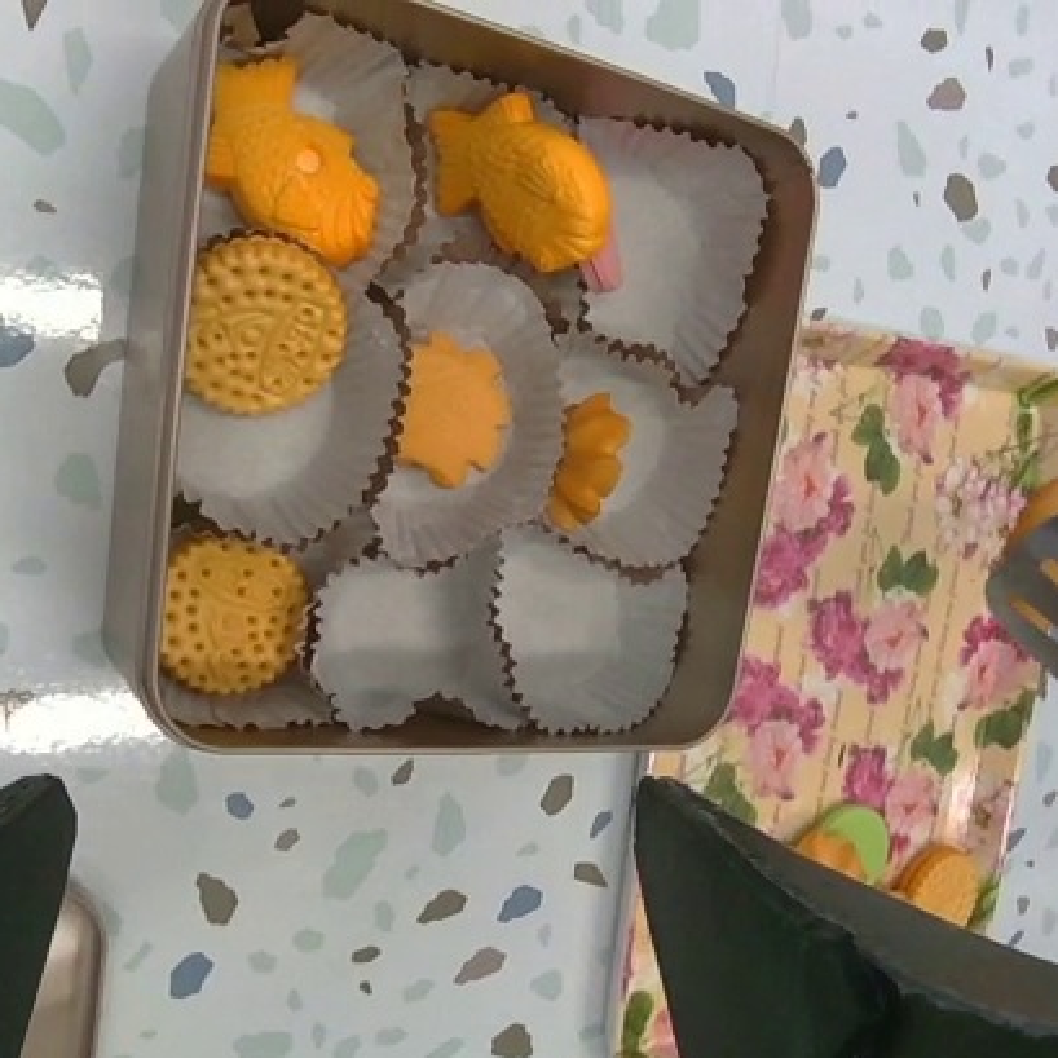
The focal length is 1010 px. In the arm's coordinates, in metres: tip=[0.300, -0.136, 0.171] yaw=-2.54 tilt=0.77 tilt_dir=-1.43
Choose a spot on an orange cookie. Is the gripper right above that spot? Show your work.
Orange cookie: at (236, 596)
Going straight down, the gripper lands at: (158, 635)
Gap right in the image ≈ 0.023 m
Gap up in the image ≈ 0.010 m
Image right, in the arm's axes = (cos(yaw), sin(yaw)) = (cos(-2.54), sin(-2.54)) = (-0.824, -0.566)
Image up, in the arm's axes = (-sin(yaw), cos(yaw)) = (0.566, -0.824)
Move = gap right × image right + gap up × image up = 0.023 × (-0.824, -0.566) + 0.010 × (0.566, -0.824) = (-0.013, -0.021) m
New position = tip + move = (0.300, -0.136) + (-0.013, -0.021) = (0.287, -0.157) m
Length of the move = √((-0.013)² + (-0.021)²) = 0.025 m
Lined up (within 0.02 m)? 0.025 ≥ 0.02, so no
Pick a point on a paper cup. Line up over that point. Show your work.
Paper cup: at (591, 635)
Going straight down, the gripper lands at: (158, 635)
Gap right in the image ≈ 0.153 m
Gap up in the image ≈ -0.012 m
Image right, in the arm's axes = (cos(yaw), sin(yaw)) = (cos(-2.54), sin(-2.54)) = (-0.824, -0.566)
Image up, in the arm's axes = (-sin(yaw), cos(yaw)) = (0.566, -0.824)
Move = gap right × image right + gap up × image up = 0.153 × (-0.824, -0.566) + (-0.012) × (0.566, -0.824) = (-0.133, -0.077) m
New position = tip + move = (0.300, -0.136) + (-0.133, -0.077) = (0.167, -0.213) m
Length of the move = √((-0.133)² + (-0.077)²) = 0.154 m
Lined up before the move (within 0.02 m)? 0.154 ≥ 0.02, so no
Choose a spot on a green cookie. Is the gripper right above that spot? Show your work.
Green cookie: at (849, 821)
Going straight down, the gripper lands at: (158, 635)
Gap right in the image ≈ 0.280 m
Gap up in the image ≈ -0.097 m
Image right, in the arm's axes = (cos(yaw), sin(yaw)) = (cos(-2.54), sin(-2.54)) = (-0.824, -0.566)
Image up, in the arm's axes = (-sin(yaw), cos(yaw)) = (0.566, -0.824)
Move = gap right × image right + gap up × image up = 0.280 × (-0.824, -0.566) + (-0.097) × (0.566, -0.824) = (-0.286, -0.079) m
New position = tip + move = (0.300, -0.136) + (-0.286, -0.079) = (0.014, -0.215) m
Length of the move = √((-0.286)² + (-0.079)²) = 0.297 m
Lined up (within 0.02 m)? 0.297 ≥ 0.02, so no
